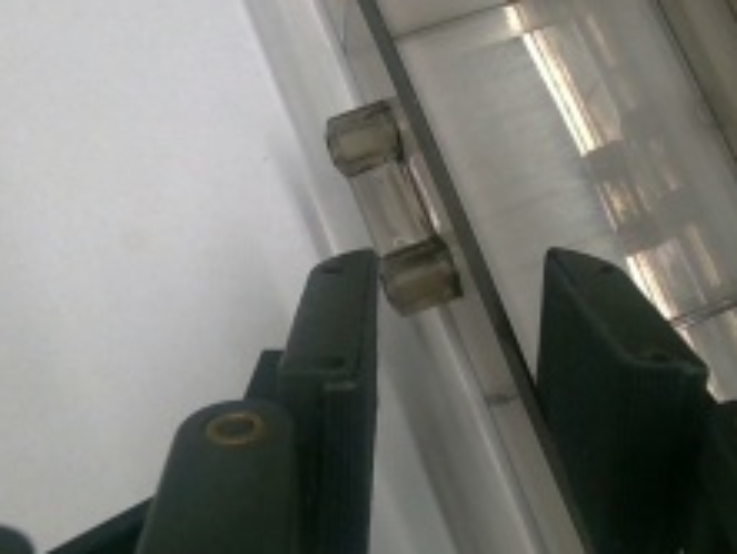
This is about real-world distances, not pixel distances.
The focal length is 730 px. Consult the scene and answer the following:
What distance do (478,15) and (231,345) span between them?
0.270ft

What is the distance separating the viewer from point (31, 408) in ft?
0.401

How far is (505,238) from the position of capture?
0.452 ft

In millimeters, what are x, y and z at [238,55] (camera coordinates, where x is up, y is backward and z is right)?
(43, -139, -25)

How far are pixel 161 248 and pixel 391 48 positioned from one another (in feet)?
0.183

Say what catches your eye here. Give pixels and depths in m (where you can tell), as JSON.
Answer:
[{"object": "bottom drawer", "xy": [545, 181], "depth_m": 0.141}, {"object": "clear handle", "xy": [395, 208]}]

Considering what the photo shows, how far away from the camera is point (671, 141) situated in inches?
5.73

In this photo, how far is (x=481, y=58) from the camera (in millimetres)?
145

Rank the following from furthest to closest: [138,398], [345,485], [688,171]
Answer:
[688,171]
[138,398]
[345,485]

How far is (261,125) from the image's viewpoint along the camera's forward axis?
0.137 meters

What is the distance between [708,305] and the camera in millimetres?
139

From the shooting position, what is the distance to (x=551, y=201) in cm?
14.0

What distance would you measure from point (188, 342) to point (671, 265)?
9.3 cm

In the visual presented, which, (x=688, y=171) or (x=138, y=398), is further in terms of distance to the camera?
(x=688, y=171)

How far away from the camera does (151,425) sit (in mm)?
124

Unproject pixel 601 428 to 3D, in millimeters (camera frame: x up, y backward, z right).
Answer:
(-15, -74, 24)

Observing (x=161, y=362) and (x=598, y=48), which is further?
(x=598, y=48)
